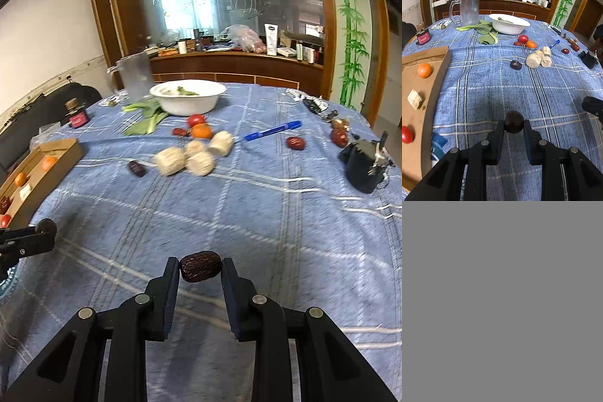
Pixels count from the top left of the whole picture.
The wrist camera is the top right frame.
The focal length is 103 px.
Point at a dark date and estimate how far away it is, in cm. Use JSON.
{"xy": [514, 121], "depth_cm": 11.1}
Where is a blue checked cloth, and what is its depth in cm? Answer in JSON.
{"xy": [484, 90], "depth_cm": 18.7}
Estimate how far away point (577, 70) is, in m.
0.28
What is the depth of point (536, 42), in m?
0.32
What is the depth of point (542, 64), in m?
0.25
